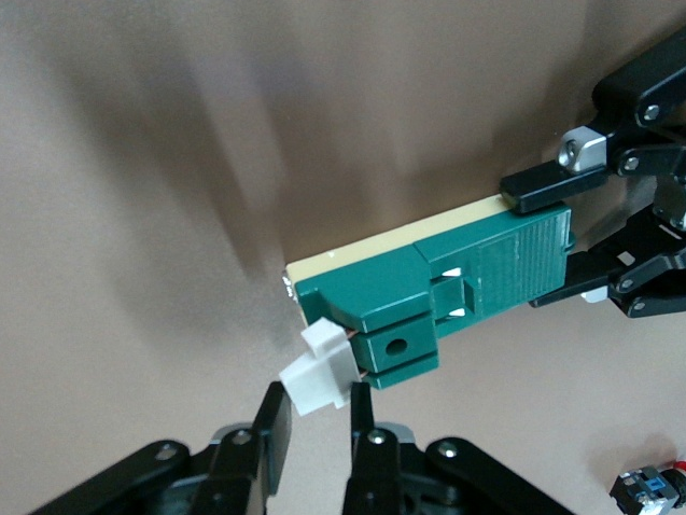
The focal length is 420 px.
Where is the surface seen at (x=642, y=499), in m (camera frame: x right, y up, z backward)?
(0.267, -0.216, -0.366)

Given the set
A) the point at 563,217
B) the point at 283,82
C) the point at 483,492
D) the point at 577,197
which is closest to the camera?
the point at 483,492

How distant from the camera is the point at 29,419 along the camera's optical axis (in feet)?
0.61

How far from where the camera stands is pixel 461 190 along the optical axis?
185mm

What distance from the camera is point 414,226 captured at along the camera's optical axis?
0.18 meters

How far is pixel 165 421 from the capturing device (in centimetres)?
20.6

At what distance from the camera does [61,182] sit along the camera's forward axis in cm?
14.2

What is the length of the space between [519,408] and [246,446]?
230 millimetres

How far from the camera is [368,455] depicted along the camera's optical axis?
0.11 m

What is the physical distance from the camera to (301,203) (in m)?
0.17

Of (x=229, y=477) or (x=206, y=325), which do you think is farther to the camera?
(x=206, y=325)

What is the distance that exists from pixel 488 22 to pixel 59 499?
0.636 ft

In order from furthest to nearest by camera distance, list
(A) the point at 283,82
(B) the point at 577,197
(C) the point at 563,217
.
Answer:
(B) the point at 577,197 > (C) the point at 563,217 > (A) the point at 283,82

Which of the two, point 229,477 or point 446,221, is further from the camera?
point 446,221

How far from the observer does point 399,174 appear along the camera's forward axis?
0.569 feet

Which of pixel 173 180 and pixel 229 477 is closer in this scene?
pixel 229 477

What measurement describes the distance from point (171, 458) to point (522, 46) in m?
0.18

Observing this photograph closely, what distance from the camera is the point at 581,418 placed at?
1.023 feet

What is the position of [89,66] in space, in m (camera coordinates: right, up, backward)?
(-0.078, 0.059, -0.128)

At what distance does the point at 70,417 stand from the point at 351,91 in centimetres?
18.9

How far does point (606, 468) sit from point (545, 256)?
30.5cm

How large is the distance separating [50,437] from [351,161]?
0.615 feet

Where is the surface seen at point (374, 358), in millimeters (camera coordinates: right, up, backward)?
(12, -38, -156)
